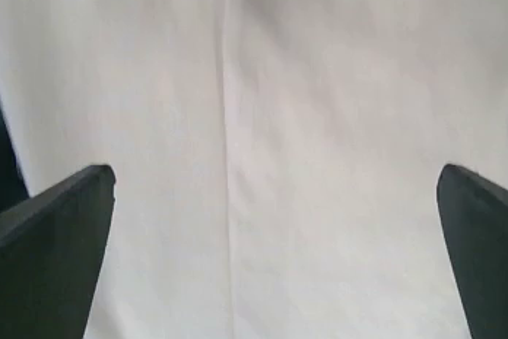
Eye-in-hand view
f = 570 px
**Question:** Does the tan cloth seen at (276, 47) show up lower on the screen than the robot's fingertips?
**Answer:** no

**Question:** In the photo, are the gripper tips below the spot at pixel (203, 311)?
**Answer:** no

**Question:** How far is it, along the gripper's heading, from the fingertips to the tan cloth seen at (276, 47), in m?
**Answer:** 0.07 m

